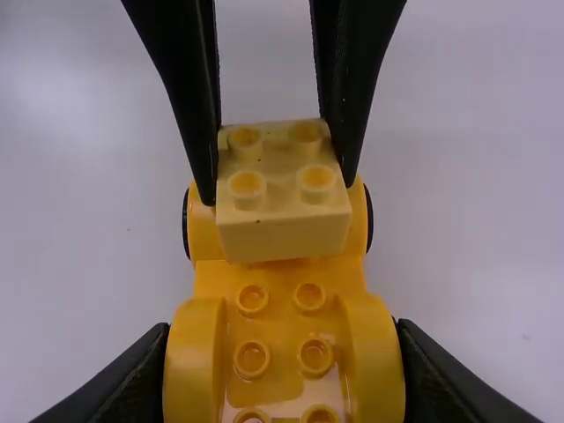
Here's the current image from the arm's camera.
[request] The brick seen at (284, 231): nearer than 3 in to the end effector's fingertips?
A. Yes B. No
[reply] A
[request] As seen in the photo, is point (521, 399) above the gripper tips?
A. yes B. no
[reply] B
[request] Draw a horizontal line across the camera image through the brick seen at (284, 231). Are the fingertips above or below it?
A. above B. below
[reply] B
